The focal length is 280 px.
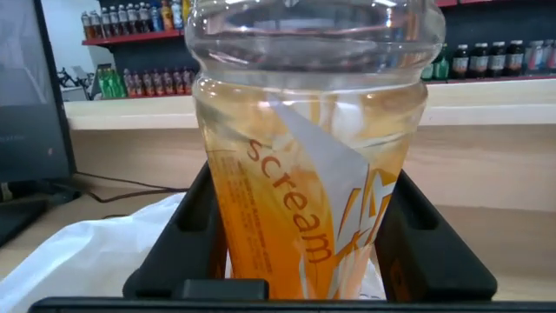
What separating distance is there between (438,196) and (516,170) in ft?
0.321

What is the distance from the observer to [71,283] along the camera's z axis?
0.164 meters

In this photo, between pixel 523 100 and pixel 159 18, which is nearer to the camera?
pixel 523 100

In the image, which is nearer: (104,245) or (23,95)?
(104,245)

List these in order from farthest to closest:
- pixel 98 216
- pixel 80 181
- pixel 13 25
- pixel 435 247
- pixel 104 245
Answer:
pixel 80 181 → pixel 98 216 → pixel 13 25 → pixel 104 245 → pixel 435 247

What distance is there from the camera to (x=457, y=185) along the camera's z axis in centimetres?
39.4

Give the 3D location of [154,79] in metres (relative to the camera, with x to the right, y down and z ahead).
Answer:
(-0.734, -0.455, 1.670)

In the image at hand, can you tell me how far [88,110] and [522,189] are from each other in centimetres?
63.7

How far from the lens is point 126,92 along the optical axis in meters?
1.740

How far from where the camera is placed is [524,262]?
12.10 inches

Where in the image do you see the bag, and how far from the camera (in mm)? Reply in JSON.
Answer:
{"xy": [95, 248], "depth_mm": 178}

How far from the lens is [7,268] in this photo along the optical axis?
14.95 inches

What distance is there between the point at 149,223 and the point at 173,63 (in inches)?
75.73

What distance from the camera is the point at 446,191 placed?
1.317 feet

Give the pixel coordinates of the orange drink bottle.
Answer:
(308, 187)

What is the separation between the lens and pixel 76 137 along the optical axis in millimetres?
511

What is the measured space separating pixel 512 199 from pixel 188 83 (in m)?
1.700

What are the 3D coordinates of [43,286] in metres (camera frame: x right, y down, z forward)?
(-0.130, 0.072, 0.154)

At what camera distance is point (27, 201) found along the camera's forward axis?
0.530 metres
